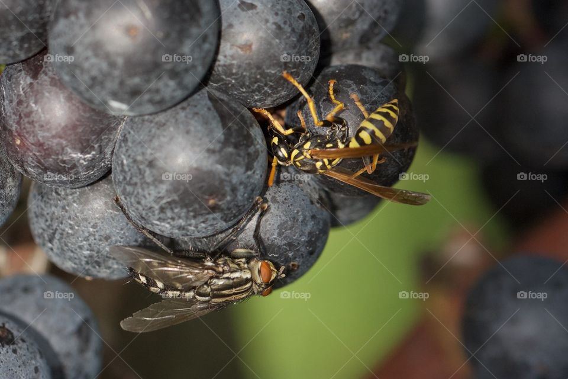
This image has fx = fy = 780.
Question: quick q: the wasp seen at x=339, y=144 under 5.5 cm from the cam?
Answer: no

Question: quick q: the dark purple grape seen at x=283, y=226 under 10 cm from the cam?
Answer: yes

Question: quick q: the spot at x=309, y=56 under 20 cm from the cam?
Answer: yes

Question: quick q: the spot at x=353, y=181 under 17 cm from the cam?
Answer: yes

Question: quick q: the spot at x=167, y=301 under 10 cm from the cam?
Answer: yes

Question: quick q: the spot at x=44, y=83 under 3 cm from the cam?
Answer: no

